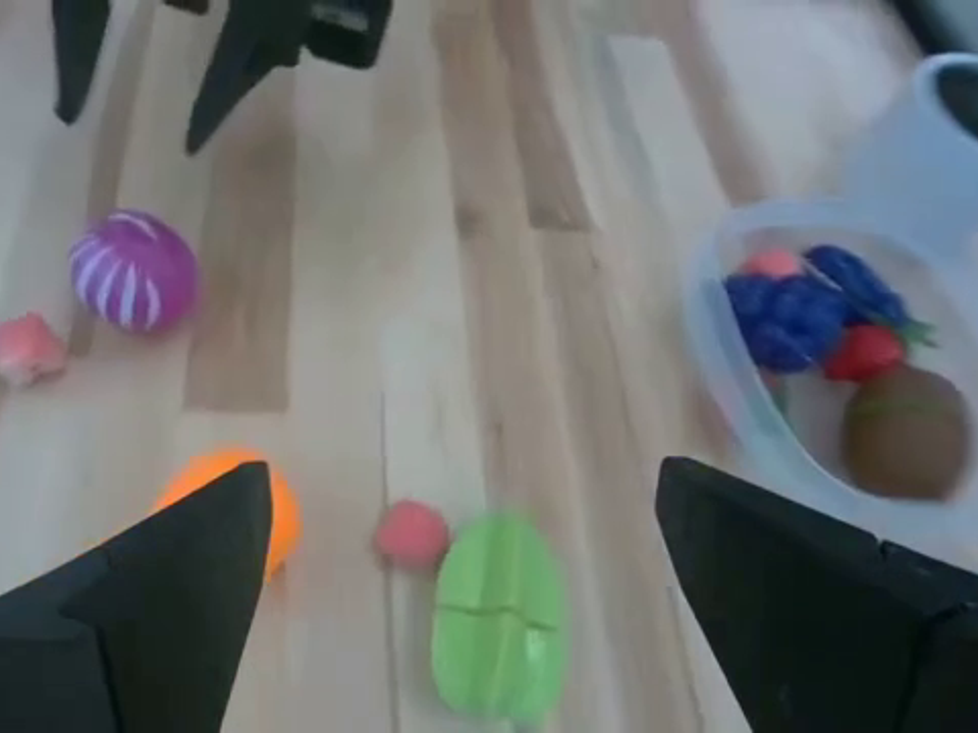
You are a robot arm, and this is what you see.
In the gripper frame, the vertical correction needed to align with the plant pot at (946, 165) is 35 mm up.
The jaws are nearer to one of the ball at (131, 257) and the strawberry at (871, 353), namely the ball.
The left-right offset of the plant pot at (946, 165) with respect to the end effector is 289 mm right.
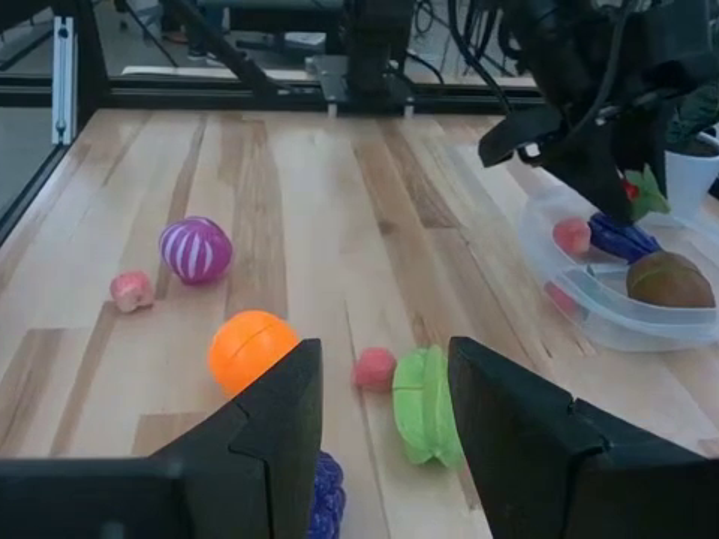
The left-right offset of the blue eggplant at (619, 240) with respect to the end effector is 228 mm right.
